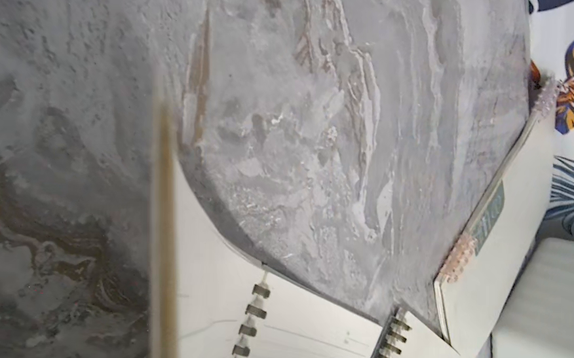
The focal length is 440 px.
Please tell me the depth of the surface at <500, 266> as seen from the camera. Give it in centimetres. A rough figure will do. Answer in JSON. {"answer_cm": 56}
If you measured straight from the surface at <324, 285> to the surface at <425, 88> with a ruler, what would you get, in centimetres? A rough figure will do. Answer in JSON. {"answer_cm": 14}
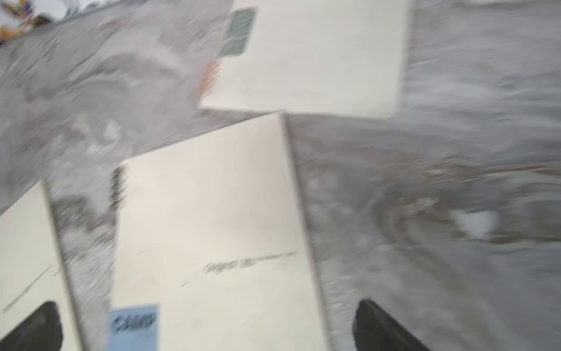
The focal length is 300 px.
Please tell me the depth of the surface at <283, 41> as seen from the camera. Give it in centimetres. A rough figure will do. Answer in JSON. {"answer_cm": 32}
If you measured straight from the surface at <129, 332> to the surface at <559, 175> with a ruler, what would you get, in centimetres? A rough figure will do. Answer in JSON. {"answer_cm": 33}
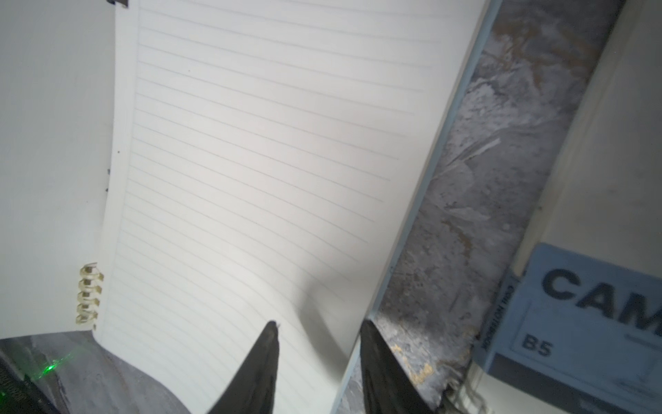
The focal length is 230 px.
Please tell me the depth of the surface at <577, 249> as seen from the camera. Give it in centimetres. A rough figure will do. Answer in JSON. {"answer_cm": 8}
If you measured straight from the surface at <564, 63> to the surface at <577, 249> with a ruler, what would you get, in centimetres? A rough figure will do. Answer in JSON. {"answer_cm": 6}
